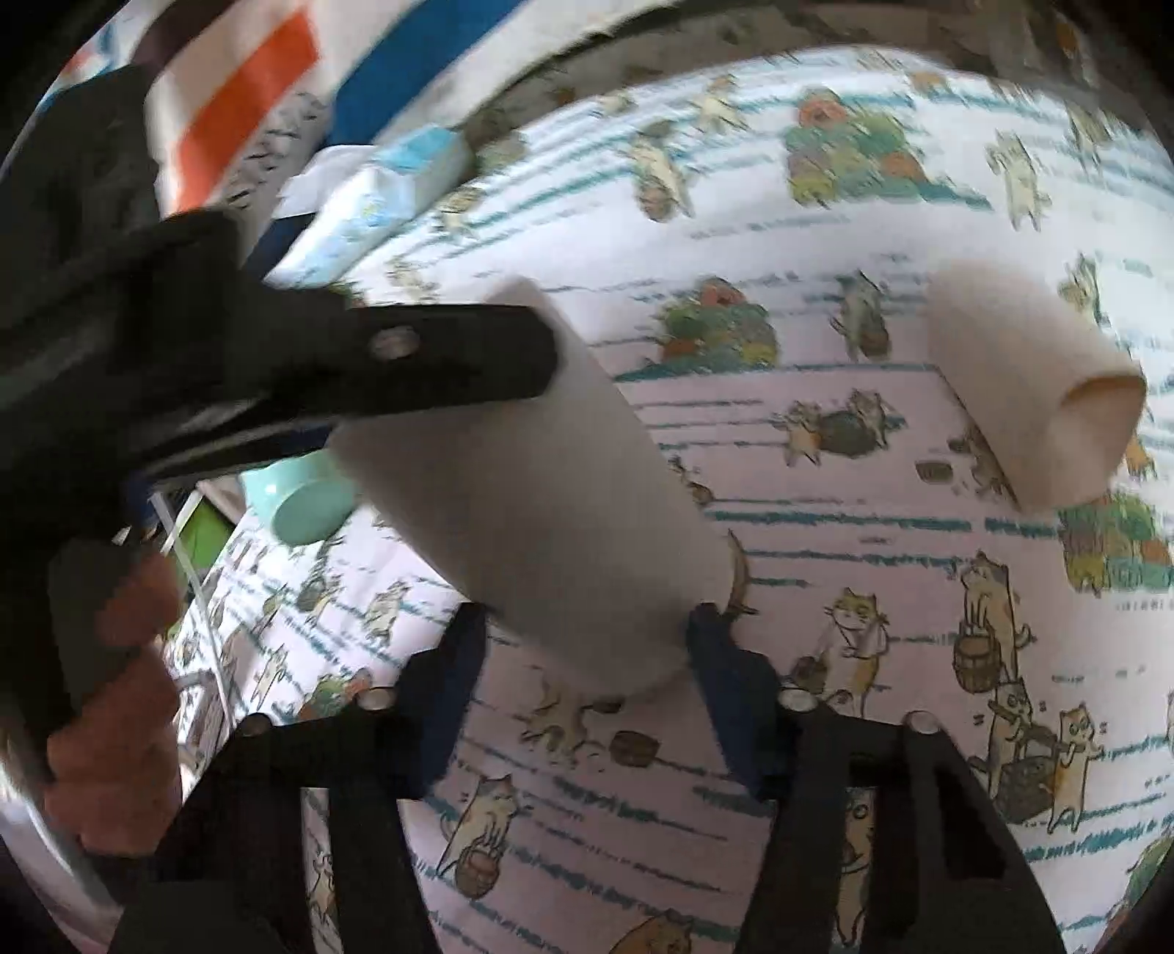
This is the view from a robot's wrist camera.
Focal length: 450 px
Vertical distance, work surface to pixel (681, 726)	0 cm
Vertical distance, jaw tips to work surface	4 cm
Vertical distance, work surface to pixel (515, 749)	0 cm
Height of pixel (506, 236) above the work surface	11 cm
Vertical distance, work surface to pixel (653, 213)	10 cm
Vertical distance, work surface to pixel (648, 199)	10 cm
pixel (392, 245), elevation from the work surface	14 cm
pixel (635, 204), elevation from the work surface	10 cm
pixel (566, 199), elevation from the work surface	12 cm
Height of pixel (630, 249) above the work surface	8 cm
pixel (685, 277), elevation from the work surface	5 cm
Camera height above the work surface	15 cm
